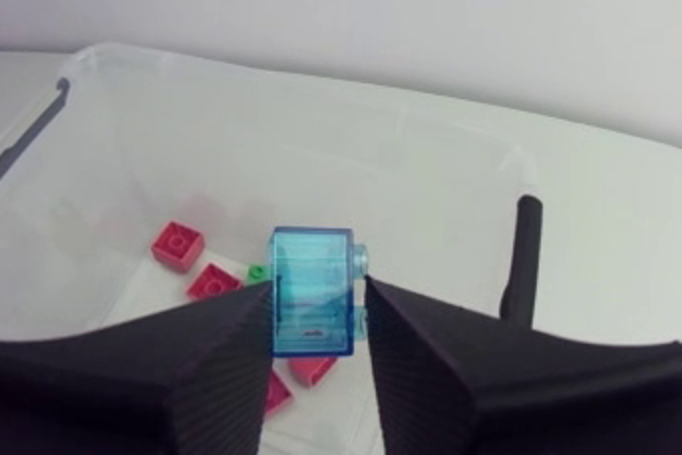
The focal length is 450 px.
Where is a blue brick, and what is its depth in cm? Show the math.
Position in the image: (315, 293)
Edge pixels: (318, 229), (318, 354)
Size in the image = 354 - 229 = 125 px
Physical size: about 3.1 cm
Depth = focal length * physical size / size in the image = 450 * 3.1 / 125 = 11.2 cm
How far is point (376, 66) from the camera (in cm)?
51.0
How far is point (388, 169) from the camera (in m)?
0.25
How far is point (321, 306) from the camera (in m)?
0.11
